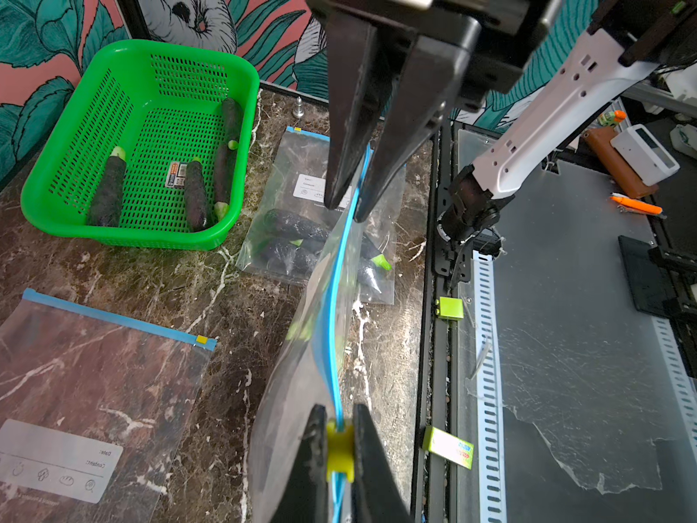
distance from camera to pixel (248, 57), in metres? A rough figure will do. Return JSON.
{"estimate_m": 0.69}

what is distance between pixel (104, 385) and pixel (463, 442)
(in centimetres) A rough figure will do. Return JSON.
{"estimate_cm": 48}

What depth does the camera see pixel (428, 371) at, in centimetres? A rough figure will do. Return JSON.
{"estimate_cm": 47}

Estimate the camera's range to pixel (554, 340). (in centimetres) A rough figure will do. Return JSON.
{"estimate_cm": 53}

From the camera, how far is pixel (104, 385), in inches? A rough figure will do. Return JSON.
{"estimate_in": 15}

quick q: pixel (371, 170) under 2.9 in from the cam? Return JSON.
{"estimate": false}

